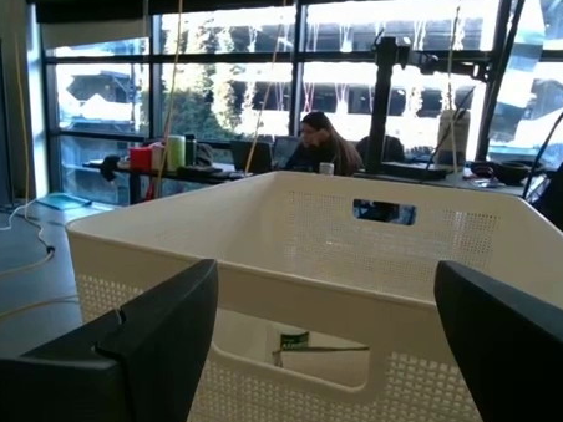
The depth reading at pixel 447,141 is 1.30 m.
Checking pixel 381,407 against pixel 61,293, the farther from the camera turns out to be pixel 61,293.
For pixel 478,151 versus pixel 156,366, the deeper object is pixel 478,151.
